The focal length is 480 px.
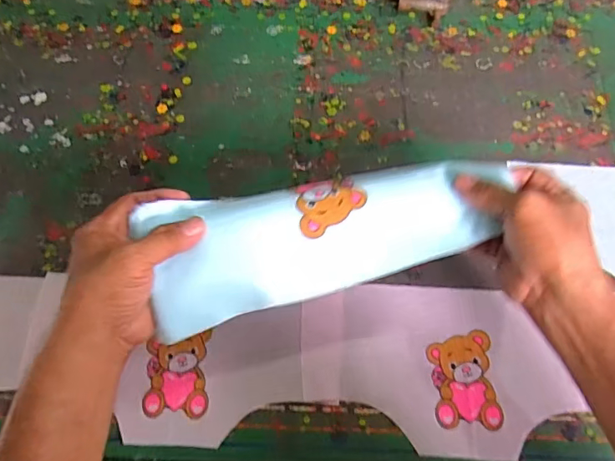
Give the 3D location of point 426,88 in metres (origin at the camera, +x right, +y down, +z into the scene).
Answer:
(0.146, -0.174, 0.590)

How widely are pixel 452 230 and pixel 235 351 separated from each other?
231mm

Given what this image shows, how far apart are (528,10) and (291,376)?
1.851ft

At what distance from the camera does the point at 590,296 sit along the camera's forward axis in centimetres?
32.9

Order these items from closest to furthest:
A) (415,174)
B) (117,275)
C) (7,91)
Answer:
(117,275)
(415,174)
(7,91)

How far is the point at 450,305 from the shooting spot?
477 mm

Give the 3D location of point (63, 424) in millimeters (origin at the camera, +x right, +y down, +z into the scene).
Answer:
(-164, 131, 325)

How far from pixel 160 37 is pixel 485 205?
47.7cm

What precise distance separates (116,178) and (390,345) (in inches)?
13.77

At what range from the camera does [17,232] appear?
521 millimetres

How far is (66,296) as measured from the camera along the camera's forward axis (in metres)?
0.34

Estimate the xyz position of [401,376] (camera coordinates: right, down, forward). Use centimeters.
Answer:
(8.8, 13.6, 45.1)

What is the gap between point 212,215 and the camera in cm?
39.5

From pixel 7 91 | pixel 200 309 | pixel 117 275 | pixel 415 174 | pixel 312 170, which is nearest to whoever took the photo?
pixel 117 275

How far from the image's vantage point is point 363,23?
63.8 centimetres

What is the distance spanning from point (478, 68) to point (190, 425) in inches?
20.52

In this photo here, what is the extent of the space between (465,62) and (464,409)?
16.28 inches

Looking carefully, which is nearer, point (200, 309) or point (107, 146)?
point (200, 309)

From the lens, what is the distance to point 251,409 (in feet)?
1.45

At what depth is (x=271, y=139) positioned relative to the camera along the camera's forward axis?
0.56m

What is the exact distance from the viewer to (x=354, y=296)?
48.0 cm

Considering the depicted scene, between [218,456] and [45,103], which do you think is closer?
[218,456]

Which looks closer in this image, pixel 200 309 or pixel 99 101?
pixel 200 309
